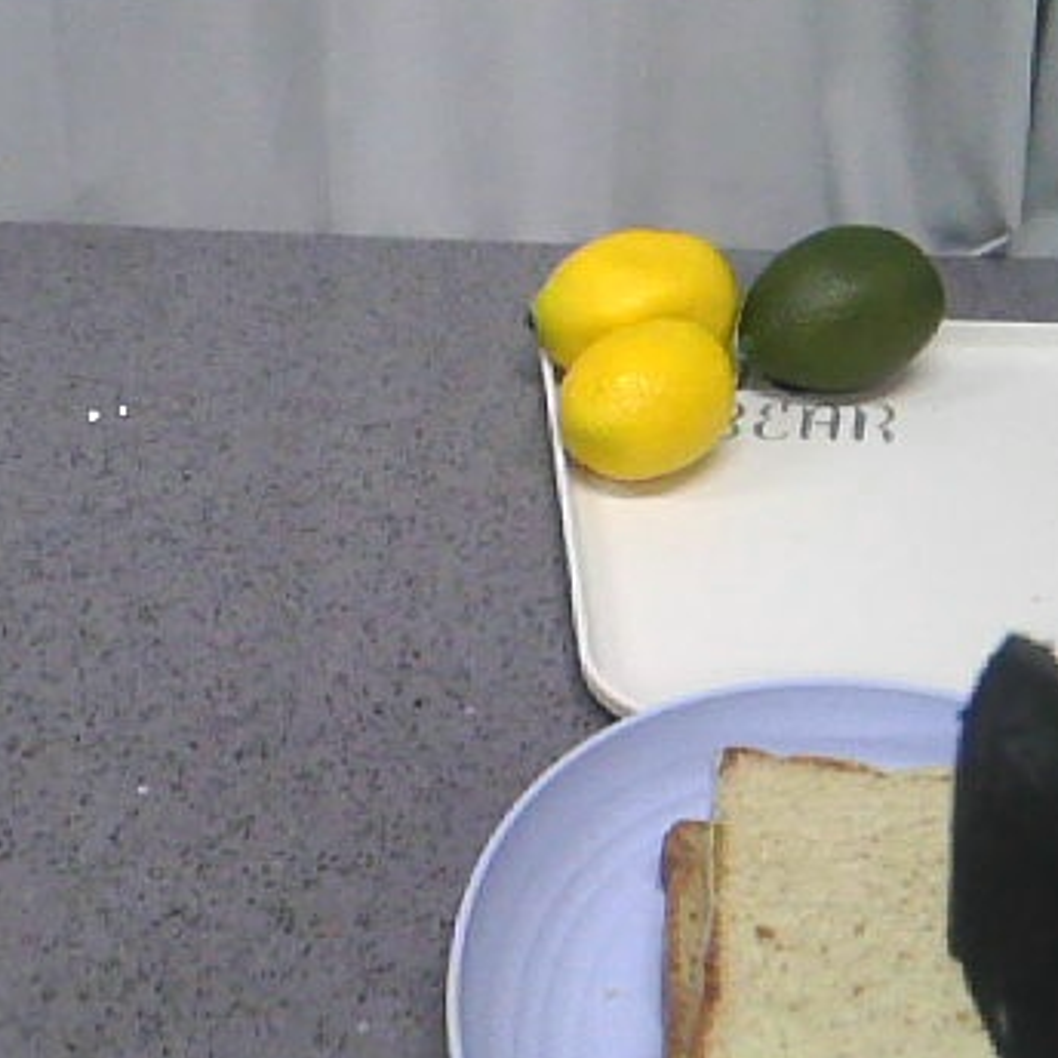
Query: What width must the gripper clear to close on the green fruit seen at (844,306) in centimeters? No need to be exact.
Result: ~8 centimeters.
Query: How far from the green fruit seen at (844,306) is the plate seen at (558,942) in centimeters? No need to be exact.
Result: ~31 centimeters.
